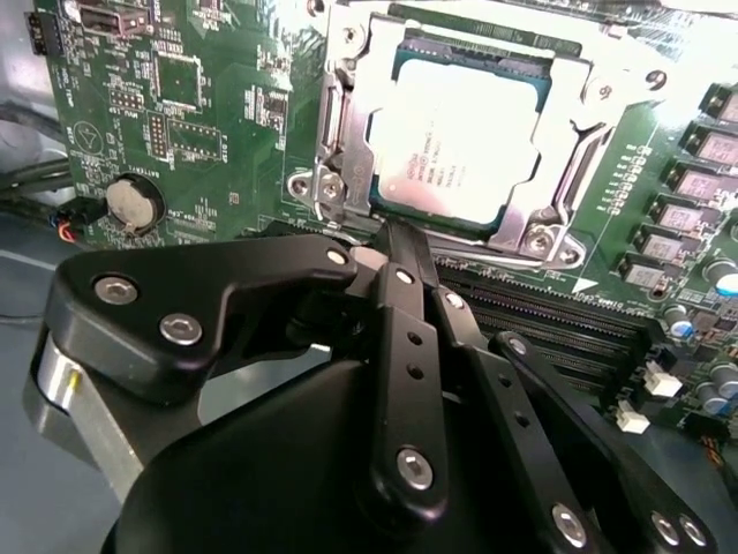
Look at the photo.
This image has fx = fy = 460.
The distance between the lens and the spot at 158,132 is 16.1 centimeters.
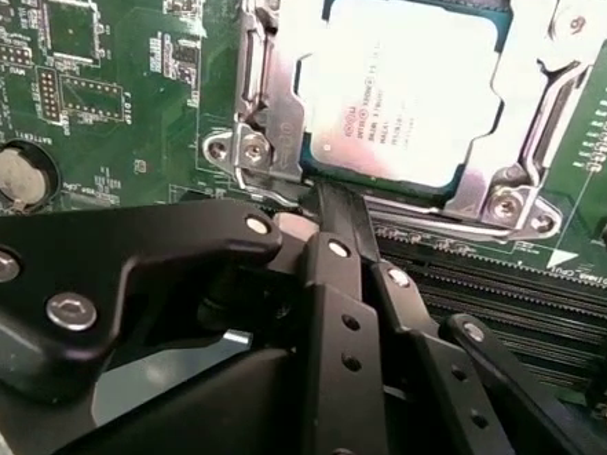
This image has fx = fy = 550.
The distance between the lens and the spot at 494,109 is 13.3 centimeters.
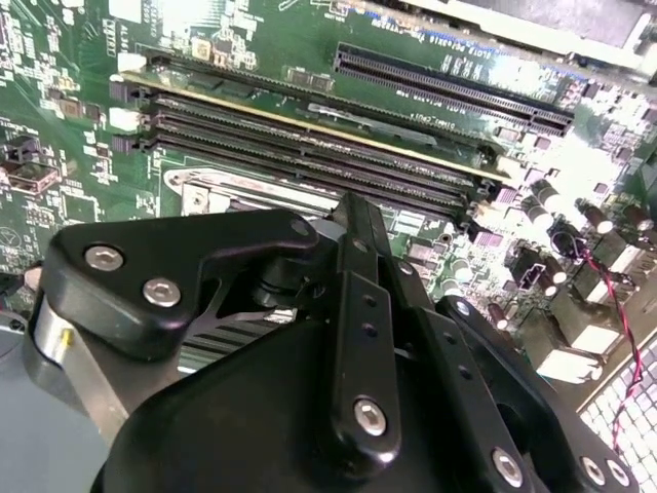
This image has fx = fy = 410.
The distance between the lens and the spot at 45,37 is 15.3 centimeters.
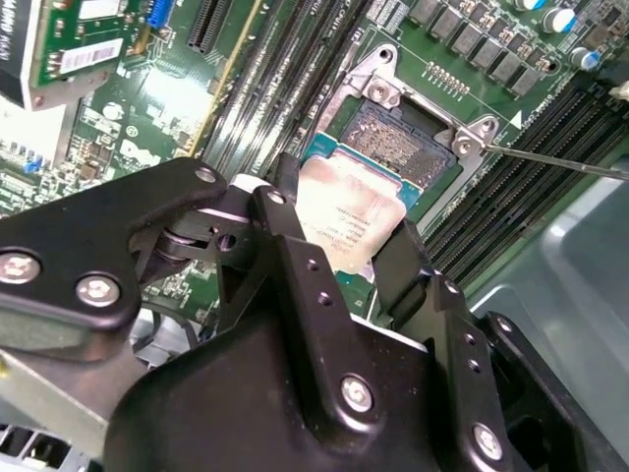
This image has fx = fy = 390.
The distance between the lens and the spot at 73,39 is 10.8 centimeters.
